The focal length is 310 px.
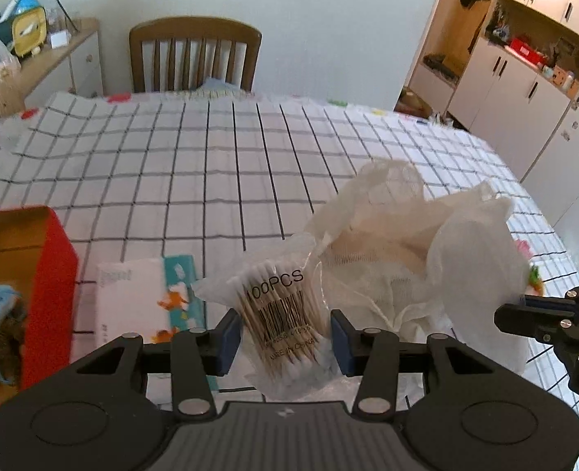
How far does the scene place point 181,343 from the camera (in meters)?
0.090

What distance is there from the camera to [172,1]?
758 millimetres

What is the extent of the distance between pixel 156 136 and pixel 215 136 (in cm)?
8.1

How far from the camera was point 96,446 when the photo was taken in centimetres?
3.9

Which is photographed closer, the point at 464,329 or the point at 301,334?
the point at 301,334

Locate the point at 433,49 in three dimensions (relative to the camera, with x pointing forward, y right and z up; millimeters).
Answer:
(2406, 1438, 1860)

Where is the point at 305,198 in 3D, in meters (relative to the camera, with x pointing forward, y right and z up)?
(0.342, 0.018, 0.042)

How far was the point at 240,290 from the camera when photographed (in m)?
0.156

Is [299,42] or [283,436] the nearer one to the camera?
[283,436]

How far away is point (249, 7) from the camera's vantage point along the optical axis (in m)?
0.852

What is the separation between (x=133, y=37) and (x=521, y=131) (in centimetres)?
231.2

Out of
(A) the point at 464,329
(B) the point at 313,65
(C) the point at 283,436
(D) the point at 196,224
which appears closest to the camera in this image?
(C) the point at 283,436

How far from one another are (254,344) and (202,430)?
0.317 ft

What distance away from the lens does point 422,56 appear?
97.54 inches

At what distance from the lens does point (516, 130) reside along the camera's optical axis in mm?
1664

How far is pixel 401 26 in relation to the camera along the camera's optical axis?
39.39 inches

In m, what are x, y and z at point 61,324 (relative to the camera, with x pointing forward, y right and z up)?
(0.178, -0.172, -0.066)

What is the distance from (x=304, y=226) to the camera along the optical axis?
31.3 centimetres

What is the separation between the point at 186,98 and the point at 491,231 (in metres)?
0.461

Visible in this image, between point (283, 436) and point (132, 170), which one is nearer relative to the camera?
point (283, 436)

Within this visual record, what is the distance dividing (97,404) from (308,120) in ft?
1.529

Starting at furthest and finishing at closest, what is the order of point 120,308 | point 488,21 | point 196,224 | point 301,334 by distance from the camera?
point 488,21 → point 196,224 → point 120,308 → point 301,334

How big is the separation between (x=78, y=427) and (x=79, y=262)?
0.805 feet
